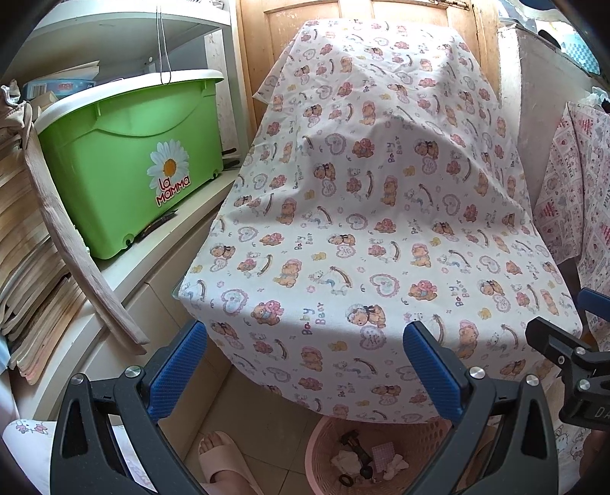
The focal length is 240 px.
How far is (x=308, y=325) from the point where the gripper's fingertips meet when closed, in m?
0.09

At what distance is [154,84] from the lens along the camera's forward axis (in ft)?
0.80

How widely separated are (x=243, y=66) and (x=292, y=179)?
1.651ft

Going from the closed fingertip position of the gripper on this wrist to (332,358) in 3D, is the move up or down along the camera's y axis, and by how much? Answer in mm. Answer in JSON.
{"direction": "down", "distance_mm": 73}

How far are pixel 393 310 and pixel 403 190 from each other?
199 mm

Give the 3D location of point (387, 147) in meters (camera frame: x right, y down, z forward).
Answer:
(0.122, -0.156, 0.301)

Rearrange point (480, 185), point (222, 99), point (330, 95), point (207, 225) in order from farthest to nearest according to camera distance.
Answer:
point (222, 99) → point (207, 225) → point (330, 95) → point (480, 185)

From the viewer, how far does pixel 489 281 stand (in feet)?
0.72

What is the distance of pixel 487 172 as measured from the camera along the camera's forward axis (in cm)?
30.1

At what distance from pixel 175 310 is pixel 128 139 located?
12.07 inches

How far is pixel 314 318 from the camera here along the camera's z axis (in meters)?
0.22

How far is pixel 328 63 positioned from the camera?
0.34 m

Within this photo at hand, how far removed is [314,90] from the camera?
360 millimetres

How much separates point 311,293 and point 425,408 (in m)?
0.23

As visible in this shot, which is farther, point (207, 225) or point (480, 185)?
point (207, 225)

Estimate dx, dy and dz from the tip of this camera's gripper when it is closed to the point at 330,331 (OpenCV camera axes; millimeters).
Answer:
(26, 38, 79)

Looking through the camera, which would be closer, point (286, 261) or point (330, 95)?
point (286, 261)

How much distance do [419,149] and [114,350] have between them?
21.19 inches

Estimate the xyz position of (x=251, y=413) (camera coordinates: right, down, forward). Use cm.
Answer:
(-13.3, 40.6, 48.5)

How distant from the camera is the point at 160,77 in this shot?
249 millimetres

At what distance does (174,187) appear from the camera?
0.40 m

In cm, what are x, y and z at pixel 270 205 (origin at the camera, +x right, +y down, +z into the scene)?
(-5.2, -7.7, 35.8)

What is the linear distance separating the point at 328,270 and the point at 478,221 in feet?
0.93

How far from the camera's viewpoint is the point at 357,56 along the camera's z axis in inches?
12.38

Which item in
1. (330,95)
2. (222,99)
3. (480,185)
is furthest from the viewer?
(222,99)

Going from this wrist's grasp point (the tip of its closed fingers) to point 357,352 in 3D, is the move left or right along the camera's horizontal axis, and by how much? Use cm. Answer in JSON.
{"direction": "right", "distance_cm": 5.4}

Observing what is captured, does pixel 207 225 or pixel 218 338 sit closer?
pixel 218 338
